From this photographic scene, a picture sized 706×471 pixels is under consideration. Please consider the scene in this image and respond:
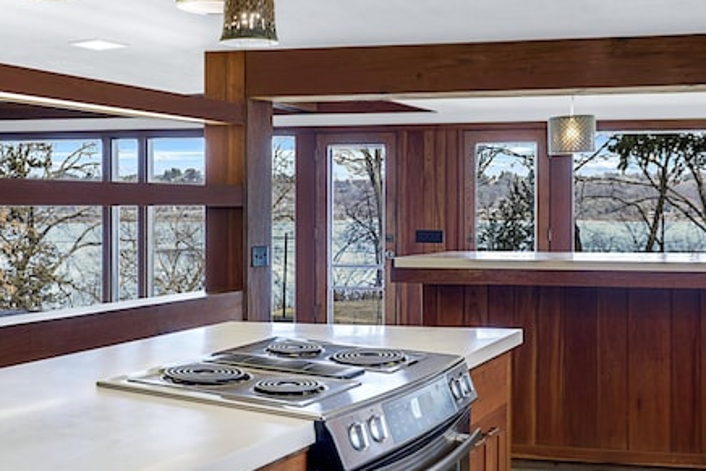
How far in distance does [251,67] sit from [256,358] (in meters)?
2.70

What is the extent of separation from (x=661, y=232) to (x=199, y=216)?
3996mm

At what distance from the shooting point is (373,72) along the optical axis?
4.64m

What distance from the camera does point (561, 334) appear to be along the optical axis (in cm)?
472

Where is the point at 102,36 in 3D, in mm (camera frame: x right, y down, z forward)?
(-1157, -922, 4431)

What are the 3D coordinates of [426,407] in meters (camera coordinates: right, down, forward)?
(0.15, 0.36, 2.04)

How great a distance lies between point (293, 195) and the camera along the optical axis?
8.56 metres

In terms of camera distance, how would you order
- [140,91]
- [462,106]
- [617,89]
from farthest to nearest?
[462,106], [617,89], [140,91]

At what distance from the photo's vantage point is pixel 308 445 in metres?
1.66

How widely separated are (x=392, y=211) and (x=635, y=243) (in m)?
2.07

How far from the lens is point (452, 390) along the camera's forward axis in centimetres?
222

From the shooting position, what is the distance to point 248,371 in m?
2.10

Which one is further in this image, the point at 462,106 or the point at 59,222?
the point at 59,222

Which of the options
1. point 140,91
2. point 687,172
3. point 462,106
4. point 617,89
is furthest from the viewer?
point 687,172

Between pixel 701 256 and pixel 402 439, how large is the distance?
349cm

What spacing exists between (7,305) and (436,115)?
14.2 ft

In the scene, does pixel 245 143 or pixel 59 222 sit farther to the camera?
pixel 59 222

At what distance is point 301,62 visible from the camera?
184 inches

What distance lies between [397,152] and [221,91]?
378 cm

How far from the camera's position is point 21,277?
8.85 metres

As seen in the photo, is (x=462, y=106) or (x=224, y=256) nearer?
(x=224, y=256)

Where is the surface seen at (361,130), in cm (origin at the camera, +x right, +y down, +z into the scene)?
(8, -91, 842)

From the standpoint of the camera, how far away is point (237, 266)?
4.66 meters
